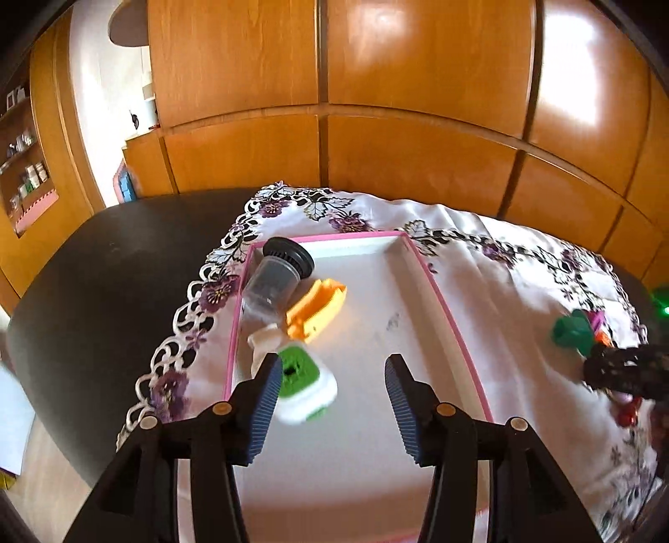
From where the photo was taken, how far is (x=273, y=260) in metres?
0.237

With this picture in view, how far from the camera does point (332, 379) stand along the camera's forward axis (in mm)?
171

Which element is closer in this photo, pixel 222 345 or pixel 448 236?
pixel 222 345

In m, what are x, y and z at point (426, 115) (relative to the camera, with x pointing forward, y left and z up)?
(0.345, -0.162, 0.305)

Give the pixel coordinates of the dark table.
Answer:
(108, 300)

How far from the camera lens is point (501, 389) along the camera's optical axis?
191 mm

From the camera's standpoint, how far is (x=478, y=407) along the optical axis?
160 millimetres

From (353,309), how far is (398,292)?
0.178 ft

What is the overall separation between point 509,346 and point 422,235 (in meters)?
0.195

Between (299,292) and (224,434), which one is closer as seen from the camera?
(224,434)

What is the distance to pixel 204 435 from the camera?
61 mm

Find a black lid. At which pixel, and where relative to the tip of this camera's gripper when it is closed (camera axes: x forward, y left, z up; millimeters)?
[290, 253], offset (112, 40, 71)

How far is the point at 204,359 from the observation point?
21.9cm

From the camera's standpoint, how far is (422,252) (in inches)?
12.42

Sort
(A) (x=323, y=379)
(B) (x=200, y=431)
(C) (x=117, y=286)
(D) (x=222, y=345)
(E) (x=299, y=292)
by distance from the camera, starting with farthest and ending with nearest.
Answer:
(C) (x=117, y=286) → (E) (x=299, y=292) → (D) (x=222, y=345) → (A) (x=323, y=379) → (B) (x=200, y=431)

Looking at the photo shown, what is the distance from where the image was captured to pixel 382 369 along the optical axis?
210mm

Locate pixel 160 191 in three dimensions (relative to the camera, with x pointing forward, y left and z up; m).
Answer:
(0.537, 0.462, 0.271)

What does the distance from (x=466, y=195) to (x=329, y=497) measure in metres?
0.525

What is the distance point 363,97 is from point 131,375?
517mm

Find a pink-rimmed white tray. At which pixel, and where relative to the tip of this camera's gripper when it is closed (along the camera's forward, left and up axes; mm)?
(435, 288), offset (107, -100, 38)
